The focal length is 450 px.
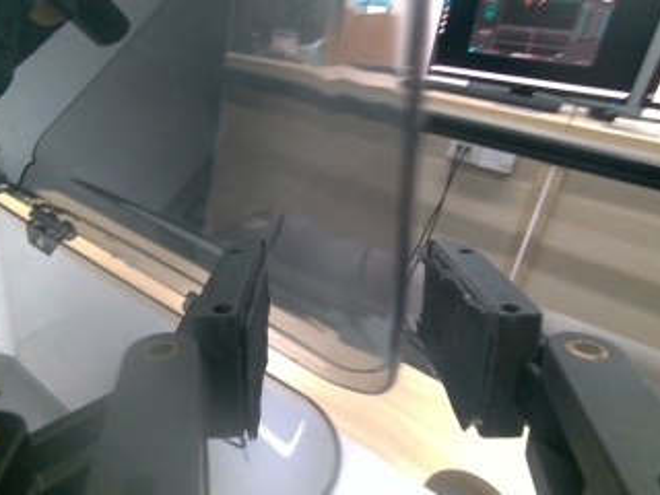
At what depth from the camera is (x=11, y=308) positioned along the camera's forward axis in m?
0.23

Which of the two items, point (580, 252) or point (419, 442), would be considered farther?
point (580, 252)

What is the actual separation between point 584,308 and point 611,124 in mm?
490

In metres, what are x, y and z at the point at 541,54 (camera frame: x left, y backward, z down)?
(-0.644, -1.390, -0.589)

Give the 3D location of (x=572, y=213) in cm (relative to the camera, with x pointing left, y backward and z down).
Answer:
(-62.3, -118.0, -8.8)

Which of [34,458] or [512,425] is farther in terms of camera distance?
[512,425]

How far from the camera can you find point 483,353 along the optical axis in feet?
0.24

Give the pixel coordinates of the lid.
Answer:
[326,155]

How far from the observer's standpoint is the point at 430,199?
4.308 feet

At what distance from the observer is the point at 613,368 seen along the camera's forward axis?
6.4 cm

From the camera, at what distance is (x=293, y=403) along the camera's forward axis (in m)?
0.13

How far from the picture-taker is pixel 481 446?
277mm

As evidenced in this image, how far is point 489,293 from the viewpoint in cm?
7.7

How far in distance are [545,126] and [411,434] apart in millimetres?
1025

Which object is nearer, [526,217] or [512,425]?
[512,425]

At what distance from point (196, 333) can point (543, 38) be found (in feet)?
5.25

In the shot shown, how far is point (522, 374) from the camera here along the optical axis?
0.236ft

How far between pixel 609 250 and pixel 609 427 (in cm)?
129.9
